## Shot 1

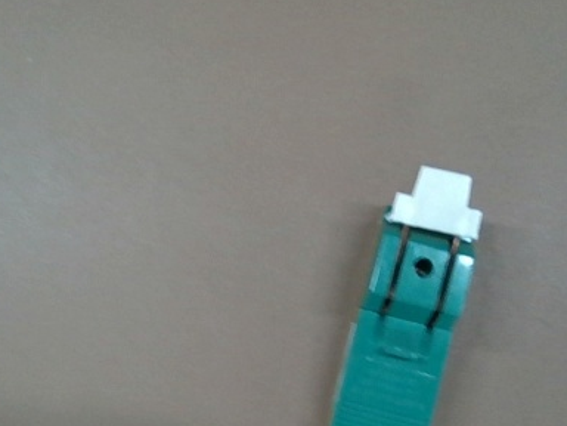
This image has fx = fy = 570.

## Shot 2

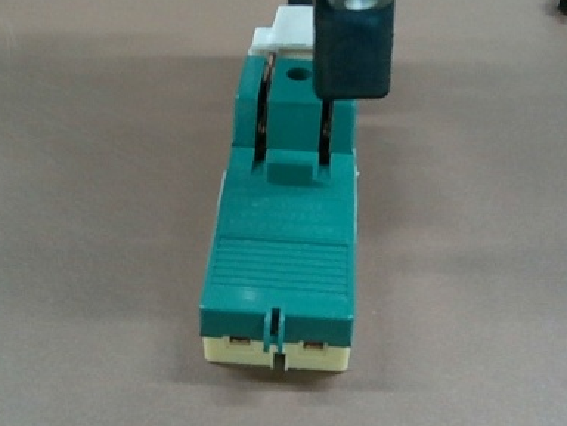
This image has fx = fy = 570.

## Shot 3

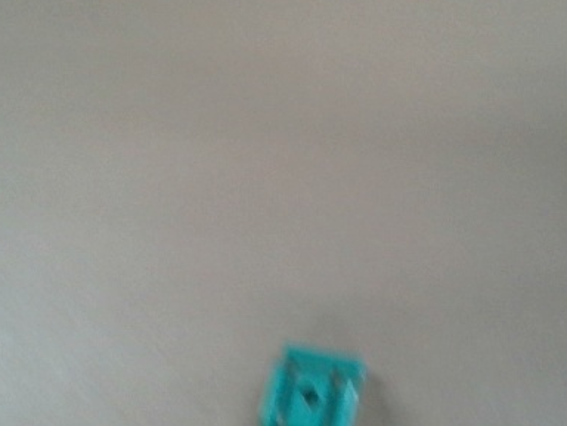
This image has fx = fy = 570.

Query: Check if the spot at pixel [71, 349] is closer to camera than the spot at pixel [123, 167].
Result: Yes
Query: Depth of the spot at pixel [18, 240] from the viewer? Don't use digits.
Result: Thirty-seven centimetres
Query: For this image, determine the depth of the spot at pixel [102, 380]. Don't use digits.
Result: Thirty-two centimetres
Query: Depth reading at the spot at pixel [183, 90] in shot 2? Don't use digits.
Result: Twenty-eight centimetres
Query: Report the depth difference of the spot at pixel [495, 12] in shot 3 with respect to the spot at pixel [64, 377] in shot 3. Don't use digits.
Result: Eleven centimetres
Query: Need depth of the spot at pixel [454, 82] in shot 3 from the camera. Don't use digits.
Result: Forty centimetres
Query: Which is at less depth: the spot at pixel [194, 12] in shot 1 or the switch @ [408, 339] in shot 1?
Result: The switch @ [408, 339] in shot 1
